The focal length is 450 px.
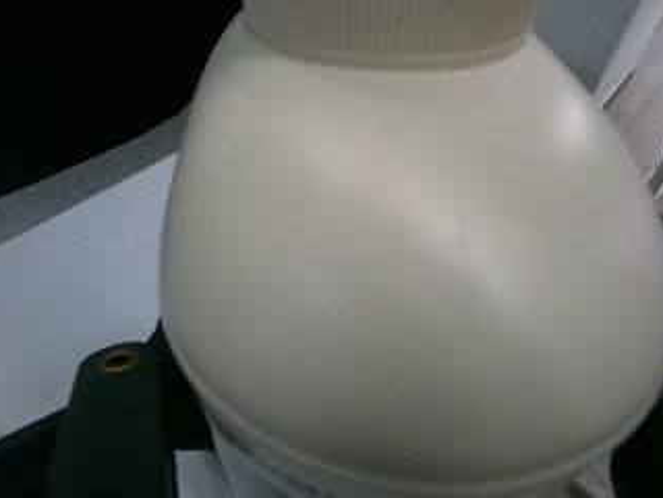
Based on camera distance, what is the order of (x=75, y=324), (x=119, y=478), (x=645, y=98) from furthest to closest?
(x=645, y=98) > (x=75, y=324) > (x=119, y=478)

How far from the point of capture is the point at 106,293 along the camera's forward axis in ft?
1.183

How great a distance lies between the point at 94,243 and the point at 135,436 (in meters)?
0.381

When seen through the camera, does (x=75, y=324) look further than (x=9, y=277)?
No

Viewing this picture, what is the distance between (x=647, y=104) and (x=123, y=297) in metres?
2.155

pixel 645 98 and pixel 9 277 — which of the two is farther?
pixel 645 98

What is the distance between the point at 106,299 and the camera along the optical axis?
14.04 inches

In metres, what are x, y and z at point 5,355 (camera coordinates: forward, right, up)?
(0.321, -0.235, -0.077)

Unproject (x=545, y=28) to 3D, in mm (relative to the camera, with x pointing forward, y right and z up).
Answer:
(1244, 595, 613)

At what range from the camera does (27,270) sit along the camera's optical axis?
37.1 cm

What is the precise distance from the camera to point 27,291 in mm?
358

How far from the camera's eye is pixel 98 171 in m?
1.402

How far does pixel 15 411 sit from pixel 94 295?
3.80 inches

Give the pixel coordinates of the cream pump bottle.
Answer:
(409, 258)

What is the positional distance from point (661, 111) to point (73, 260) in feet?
7.110

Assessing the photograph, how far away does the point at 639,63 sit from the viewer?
2065 mm

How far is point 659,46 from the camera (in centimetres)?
218.7

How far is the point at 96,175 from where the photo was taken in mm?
1389
